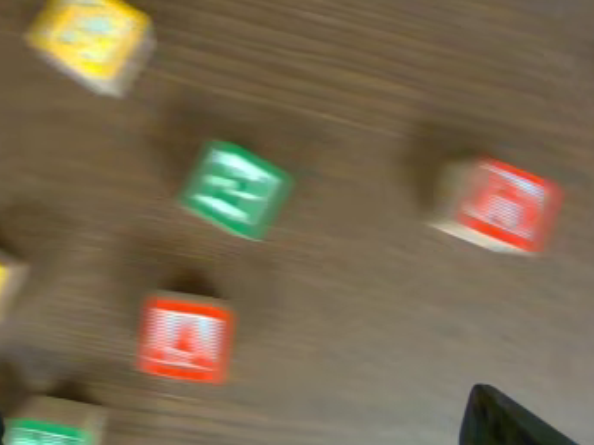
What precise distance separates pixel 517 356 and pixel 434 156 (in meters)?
0.100

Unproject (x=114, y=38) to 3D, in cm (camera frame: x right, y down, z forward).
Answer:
(-7.2, -7.3, 21.5)

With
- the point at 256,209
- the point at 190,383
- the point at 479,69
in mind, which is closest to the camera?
the point at 256,209

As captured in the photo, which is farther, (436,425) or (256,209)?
(436,425)

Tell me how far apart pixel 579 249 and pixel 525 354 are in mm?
55

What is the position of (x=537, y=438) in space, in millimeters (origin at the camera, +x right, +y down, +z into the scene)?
(33, 31, 84)

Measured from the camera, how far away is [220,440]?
0.822 feet

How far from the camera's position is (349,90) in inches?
10.39

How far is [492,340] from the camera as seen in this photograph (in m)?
0.273

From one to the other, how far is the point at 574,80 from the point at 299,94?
0.129m

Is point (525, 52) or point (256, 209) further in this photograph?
point (525, 52)

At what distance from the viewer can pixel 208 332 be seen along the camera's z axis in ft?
0.722

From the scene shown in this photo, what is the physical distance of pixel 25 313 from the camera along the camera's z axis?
0.236 meters

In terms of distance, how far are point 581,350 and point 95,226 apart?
9.11 inches

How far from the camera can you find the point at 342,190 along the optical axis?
0.262 metres

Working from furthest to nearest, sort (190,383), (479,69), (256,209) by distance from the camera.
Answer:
1. (479,69)
2. (190,383)
3. (256,209)

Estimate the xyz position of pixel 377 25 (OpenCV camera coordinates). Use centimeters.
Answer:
(3.6, -9.1, 26.7)

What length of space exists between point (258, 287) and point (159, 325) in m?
0.054

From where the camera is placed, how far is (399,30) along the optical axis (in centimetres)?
26.9

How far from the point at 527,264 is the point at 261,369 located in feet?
0.434

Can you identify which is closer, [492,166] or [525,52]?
[492,166]

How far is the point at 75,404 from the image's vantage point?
23.5cm

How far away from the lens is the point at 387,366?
0.868ft
